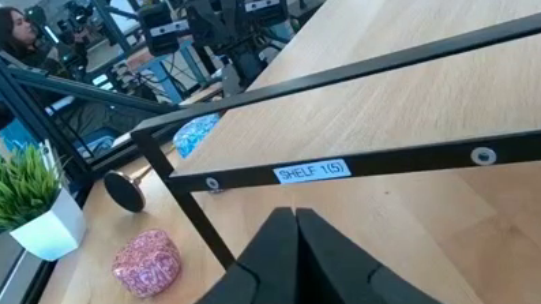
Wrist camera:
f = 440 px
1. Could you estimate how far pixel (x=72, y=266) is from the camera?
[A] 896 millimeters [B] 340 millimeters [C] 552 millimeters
[C] 552 millimeters
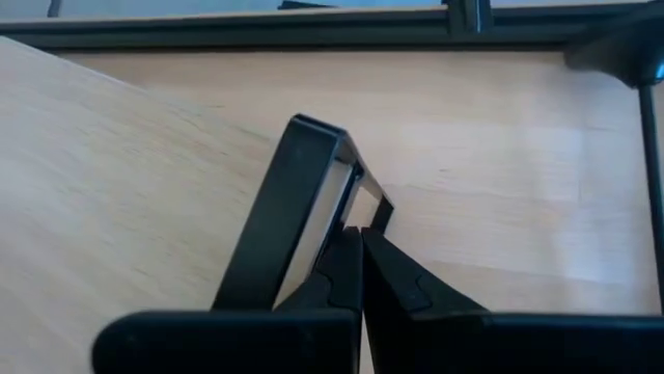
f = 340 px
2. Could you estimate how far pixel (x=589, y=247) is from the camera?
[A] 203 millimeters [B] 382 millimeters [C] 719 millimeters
[A] 203 millimeters
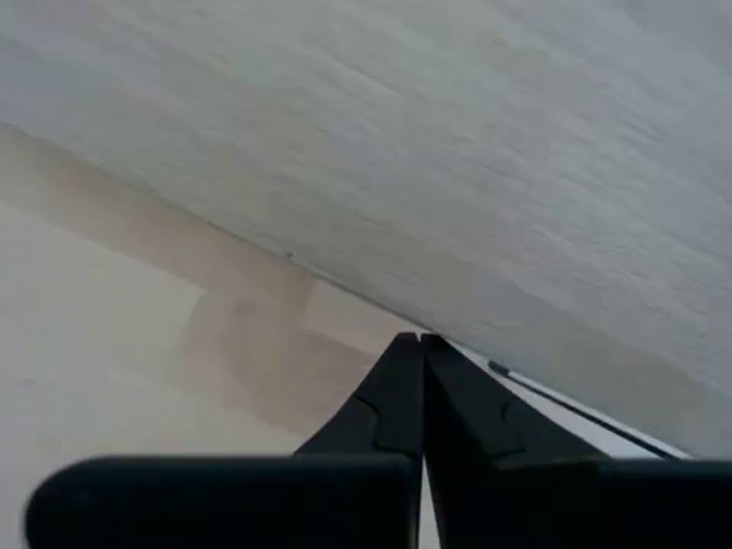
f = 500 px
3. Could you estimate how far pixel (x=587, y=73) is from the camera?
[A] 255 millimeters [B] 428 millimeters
[A] 255 millimeters
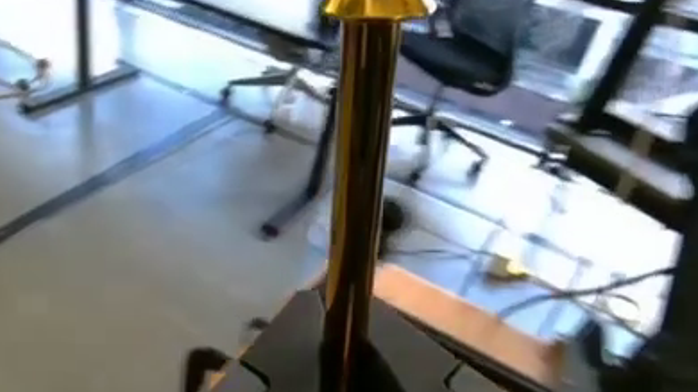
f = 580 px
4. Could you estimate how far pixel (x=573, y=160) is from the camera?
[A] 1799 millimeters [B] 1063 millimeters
[B] 1063 millimeters
